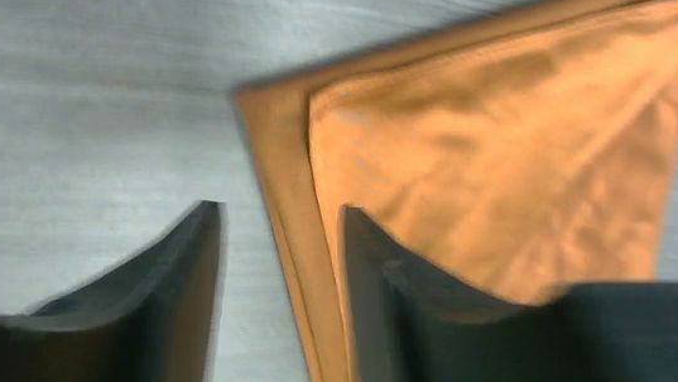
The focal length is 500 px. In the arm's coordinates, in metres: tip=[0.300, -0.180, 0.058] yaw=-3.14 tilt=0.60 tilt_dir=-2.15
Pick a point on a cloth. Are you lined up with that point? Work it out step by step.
Cloth: at (508, 143)
Where the gripper would land if lowered straight down: (237, 159)
Error right in the picture ~ 0.133 m
Error up in the picture ~ -0.011 m (as if seen from straight overhead; perspective puts the point's pixel above the landing spot)
Picture right, in the arm's axes = (cos(yaw), sin(yaw)) = (cos(-3.14), sin(-3.14)) = (-1.000, -0.002)
Picture up, in the arm's axes = (-sin(yaw), cos(yaw)) = (0.002, -1.000)
Move = error right * picture right + error up * picture up = 0.133 * (-1.000, -0.002) + (-0.011) * (0.002, -1.000) = (-0.133, 0.011) m
Target = tip + move = (0.300, -0.180) + (-0.133, 0.011) = (0.167, -0.169) m
Distance to move = sqrt((-0.133)**2 + 0.011**2) = 0.133 m
Lined up (within 0.02 m)? 0.133 >= 0.02, so no
